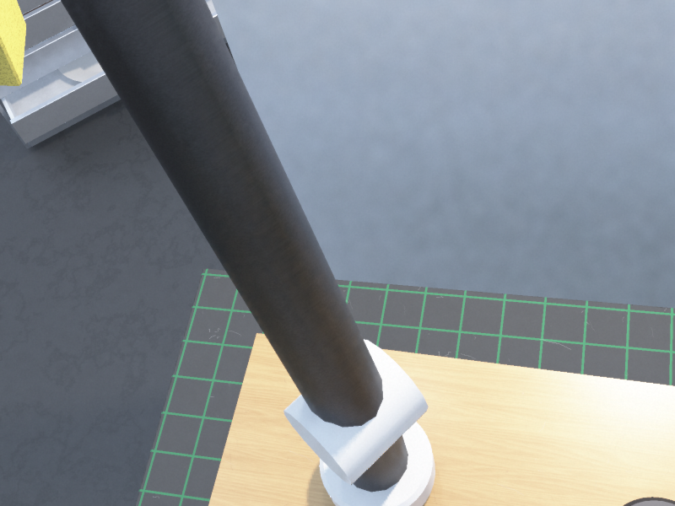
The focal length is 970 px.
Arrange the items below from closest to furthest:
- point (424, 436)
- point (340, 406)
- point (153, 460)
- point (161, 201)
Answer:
1. point (340, 406)
2. point (424, 436)
3. point (153, 460)
4. point (161, 201)

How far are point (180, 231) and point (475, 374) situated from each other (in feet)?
4.010

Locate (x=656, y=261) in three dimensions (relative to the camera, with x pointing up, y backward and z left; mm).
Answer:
(-11, -1248, -408)

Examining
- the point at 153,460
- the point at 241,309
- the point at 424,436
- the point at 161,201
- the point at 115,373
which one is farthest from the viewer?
the point at 161,201

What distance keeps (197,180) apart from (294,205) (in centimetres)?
6.9

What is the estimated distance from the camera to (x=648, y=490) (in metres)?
0.796

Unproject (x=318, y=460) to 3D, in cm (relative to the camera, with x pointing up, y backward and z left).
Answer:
(-18.3, -85.6, 1.7)

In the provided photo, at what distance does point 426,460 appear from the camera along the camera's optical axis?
2.637 feet

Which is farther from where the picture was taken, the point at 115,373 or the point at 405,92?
the point at 115,373

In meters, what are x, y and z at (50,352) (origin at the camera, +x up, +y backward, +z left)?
(-0.195, -1.902, 0.561)

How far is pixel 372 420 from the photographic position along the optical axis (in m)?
0.687

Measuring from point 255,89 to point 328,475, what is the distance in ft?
1.543

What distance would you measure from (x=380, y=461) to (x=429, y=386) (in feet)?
0.479

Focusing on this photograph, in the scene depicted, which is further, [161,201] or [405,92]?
[161,201]

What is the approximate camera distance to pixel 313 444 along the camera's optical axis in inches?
28.03

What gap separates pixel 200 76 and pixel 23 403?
156.2cm

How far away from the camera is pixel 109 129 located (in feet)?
7.140

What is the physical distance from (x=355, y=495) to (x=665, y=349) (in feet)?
0.990

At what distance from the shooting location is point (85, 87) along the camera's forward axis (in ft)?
6.694

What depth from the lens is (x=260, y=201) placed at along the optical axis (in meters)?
0.501

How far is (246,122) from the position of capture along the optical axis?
471 mm

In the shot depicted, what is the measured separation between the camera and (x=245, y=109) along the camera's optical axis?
0.469 meters
